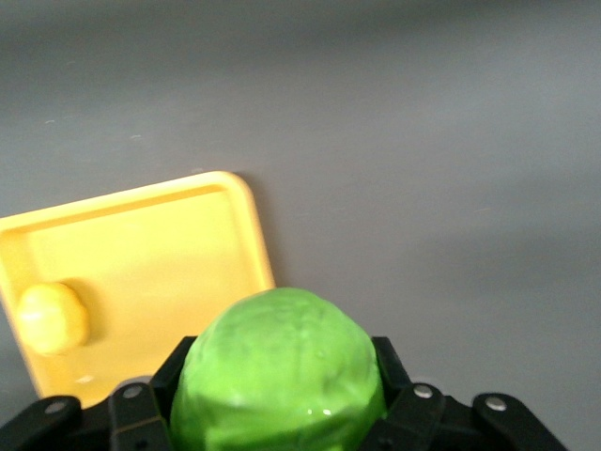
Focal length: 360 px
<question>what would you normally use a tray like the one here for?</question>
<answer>It's used for holding or carrying items such as food.</answer>
<question>Can you tell how far pixel column 485, row 315 is from the camera (m)? Tell me briefly.</question>
<answer>0.439m from the camera.</answer>
<question>Depth of the spot at column 51, row 318 from the viewer (m)? Answer in a sentence.</question>
<answer>It's 0.418m away.</answer>
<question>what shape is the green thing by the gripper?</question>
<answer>Roughly round, like a ball</answer>
<question>how much farther is the tray at column 141, row 254 compared to the spot at column 279, row 375
Measure in m. Answer in a sentence.</question>
<answer>The tray at column 141, row 254 sits 0.335m further back.</answer>
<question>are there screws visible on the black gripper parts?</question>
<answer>Yes, on both sides</answer>
